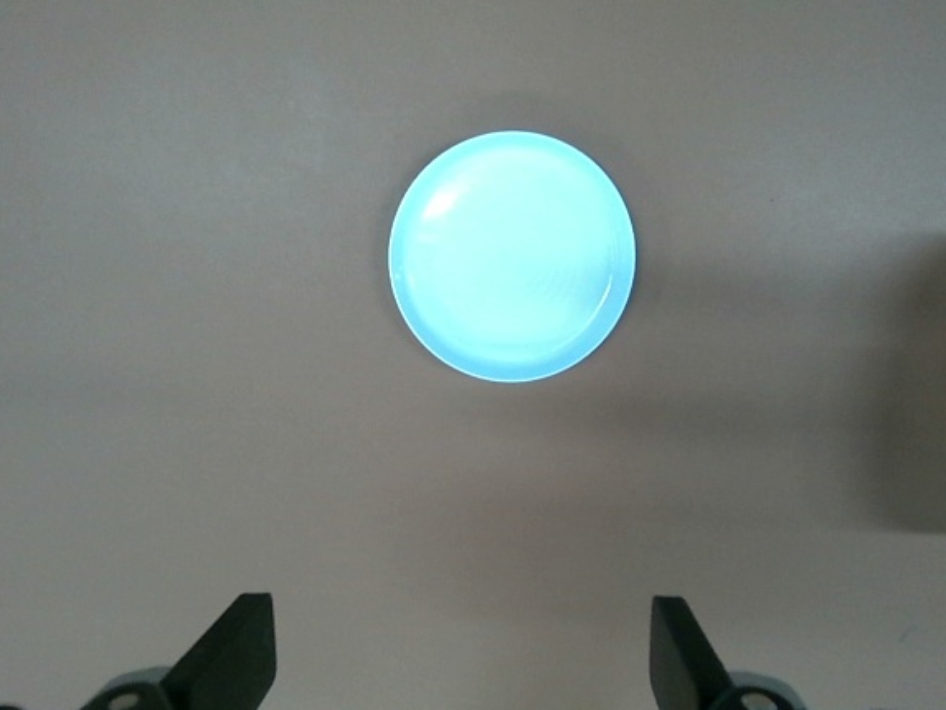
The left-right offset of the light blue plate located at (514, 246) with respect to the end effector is 1.9 cm right.
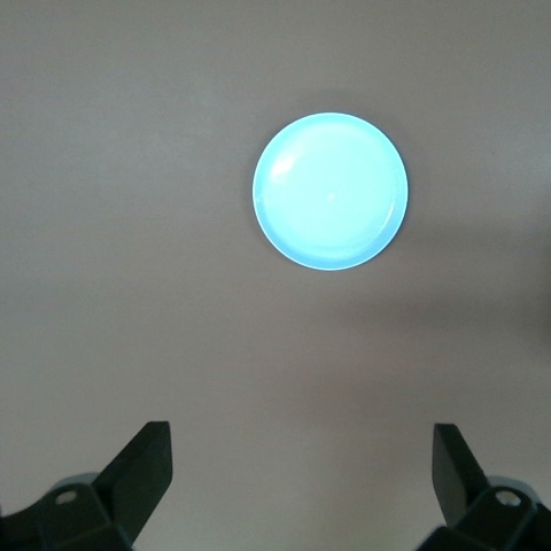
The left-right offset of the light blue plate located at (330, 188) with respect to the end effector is 1.0 cm right.
